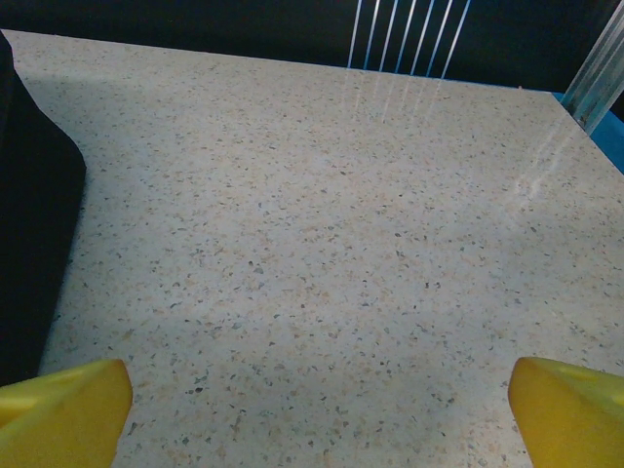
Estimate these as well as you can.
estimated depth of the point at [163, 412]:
15.5 cm.
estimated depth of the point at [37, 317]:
16.9 cm.
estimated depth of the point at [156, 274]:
20.1 cm.
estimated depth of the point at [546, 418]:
8.0 cm.
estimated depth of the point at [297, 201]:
25.3 cm.
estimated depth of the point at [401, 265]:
22.4 cm.
